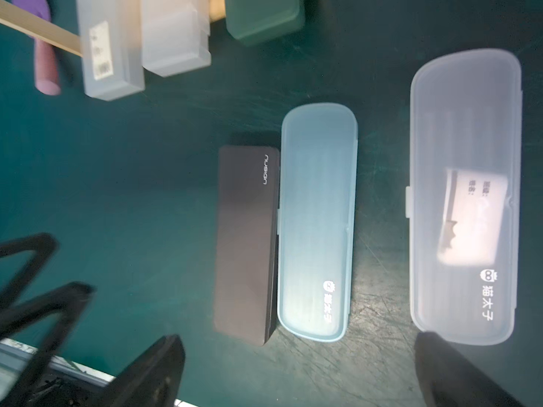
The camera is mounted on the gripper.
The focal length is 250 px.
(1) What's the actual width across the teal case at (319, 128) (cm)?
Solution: About 7.5 cm.
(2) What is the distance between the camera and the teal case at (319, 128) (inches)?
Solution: About 9.4 in.
